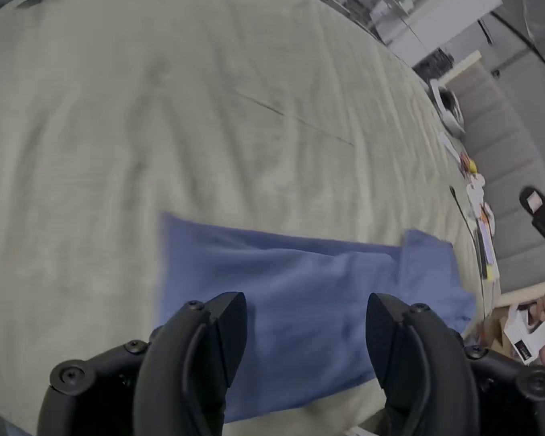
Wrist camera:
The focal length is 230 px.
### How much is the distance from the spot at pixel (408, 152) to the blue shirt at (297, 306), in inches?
15.7 inches.

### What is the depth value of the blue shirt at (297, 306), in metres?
0.181 metres.

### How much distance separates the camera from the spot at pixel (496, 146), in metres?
0.622 metres.

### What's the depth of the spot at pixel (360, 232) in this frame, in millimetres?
249 millimetres.

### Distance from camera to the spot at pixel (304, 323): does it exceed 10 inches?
No.

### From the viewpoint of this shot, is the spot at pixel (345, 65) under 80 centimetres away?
Yes.

